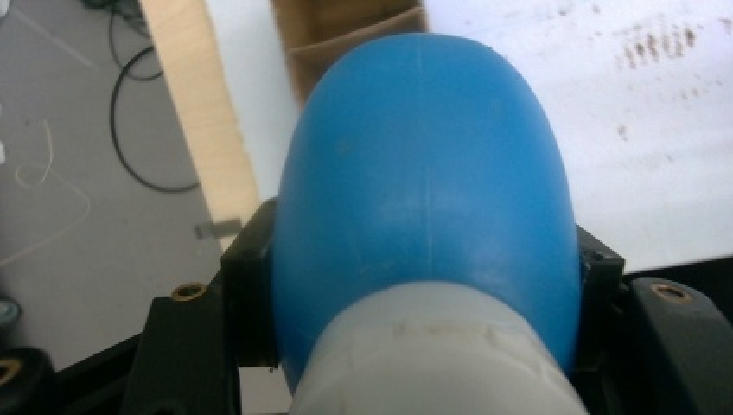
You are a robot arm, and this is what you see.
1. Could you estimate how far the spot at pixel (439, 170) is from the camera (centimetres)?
6.8 centimetres
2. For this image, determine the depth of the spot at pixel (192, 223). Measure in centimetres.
123.0 centimetres
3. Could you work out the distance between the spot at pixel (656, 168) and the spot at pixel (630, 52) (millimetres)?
125 millimetres
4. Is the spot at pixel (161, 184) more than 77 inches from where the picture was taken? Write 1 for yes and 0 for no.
0
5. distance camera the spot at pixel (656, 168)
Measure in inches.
15.7 inches
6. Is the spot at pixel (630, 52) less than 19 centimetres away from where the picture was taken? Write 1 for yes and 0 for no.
0
